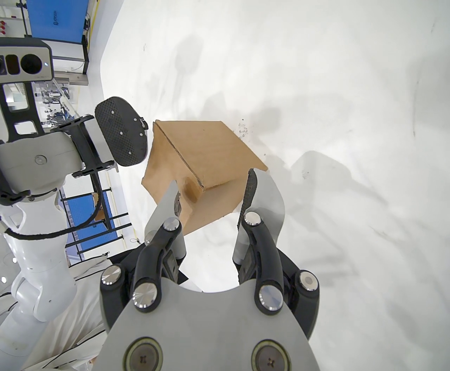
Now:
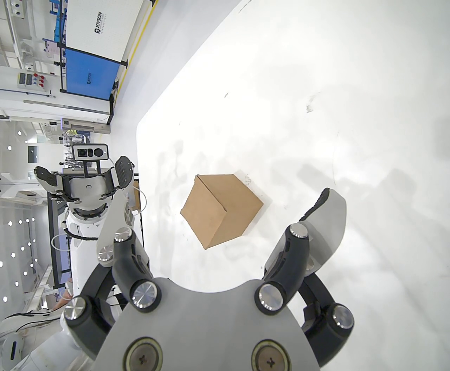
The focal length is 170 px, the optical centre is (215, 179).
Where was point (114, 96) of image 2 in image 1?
[87, 38]
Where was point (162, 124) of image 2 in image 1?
[125, 56]
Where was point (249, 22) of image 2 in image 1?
out of view
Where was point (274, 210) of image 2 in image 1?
[288, 177]
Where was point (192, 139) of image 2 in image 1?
[161, 70]
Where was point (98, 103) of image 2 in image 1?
[70, 47]
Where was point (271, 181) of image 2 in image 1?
[283, 130]
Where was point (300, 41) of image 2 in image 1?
out of view
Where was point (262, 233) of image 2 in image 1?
hidden
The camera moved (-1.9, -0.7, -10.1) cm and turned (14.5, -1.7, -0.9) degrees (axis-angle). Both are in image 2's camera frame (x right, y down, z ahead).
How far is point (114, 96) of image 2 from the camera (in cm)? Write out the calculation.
Same point in image 1: (87, 38)
Lens distortion: too large to triangulate
Depth: about 353.9 cm
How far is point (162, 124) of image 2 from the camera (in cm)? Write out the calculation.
Same point in image 1: (125, 56)
Lens distortion: too large to triangulate
Depth: about 52.9 cm
